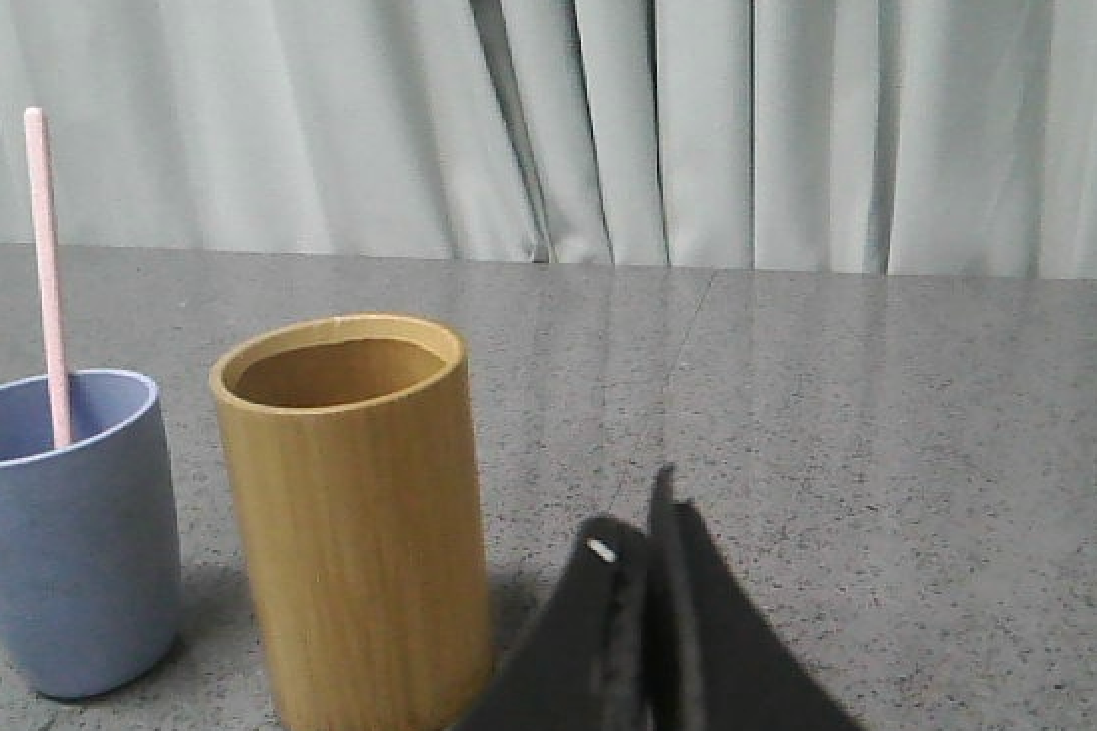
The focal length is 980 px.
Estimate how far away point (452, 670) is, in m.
0.342
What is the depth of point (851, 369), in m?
0.621
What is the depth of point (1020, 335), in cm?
66.0
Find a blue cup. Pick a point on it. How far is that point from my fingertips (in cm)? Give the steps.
Where the fingertips would meet: pixel (649, 588), depth ≈ 11.7 cm
Blue cup: pixel (84, 510), depth ≈ 33.5 cm
Ahead = object depth - fingertip depth = 33.5 - 11.7 = 21.8 cm
Right of the fingertips ≈ -18.6 cm
Down from the fingertips ≈ 3.3 cm
Distance = sqrt(ahead^2 + right^2 + down^2) = sqrt(21.8^2 + (-18.6)^2 + 3.3^2) = 28.8 cm
